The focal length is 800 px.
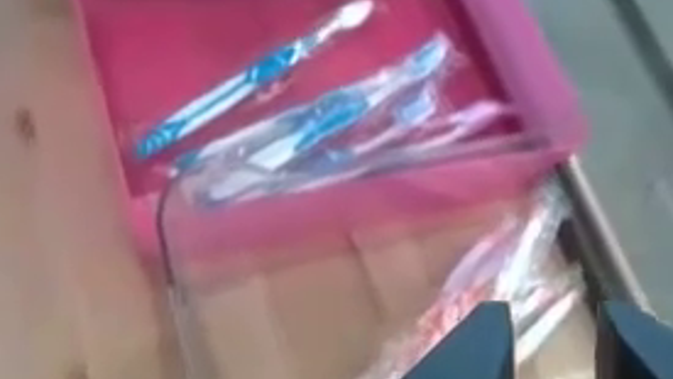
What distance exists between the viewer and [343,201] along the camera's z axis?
1.381ft

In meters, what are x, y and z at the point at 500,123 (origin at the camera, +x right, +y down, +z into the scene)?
(0.105, -0.042, 0.502)

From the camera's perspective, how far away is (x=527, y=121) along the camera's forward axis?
0.495m

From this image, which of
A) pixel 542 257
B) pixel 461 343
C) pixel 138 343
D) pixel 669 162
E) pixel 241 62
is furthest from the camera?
pixel 669 162

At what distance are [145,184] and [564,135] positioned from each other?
0.754 ft

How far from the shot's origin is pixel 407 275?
17.56 inches

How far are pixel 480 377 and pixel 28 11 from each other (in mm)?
457

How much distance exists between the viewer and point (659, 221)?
1633 millimetres

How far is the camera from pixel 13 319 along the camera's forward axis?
394 mm

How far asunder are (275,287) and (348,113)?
109 mm

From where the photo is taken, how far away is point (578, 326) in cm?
45.0

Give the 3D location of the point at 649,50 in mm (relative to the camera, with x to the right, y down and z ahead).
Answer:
(783, -353, 1904)

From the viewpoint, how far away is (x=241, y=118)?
1.542 feet

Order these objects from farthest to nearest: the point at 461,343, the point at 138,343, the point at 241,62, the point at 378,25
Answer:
the point at 378,25 > the point at 241,62 > the point at 138,343 > the point at 461,343

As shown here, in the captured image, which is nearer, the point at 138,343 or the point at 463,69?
the point at 138,343

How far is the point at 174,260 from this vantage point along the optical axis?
16.35 inches

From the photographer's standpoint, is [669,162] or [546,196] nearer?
[546,196]

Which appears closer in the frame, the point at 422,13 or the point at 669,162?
the point at 422,13

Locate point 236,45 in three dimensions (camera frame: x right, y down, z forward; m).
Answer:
(-0.057, -0.086, 0.501)

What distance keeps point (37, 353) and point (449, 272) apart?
0.678ft

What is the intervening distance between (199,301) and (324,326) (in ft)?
0.206

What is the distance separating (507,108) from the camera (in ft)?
1.652

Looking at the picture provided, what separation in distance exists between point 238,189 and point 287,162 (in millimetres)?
31
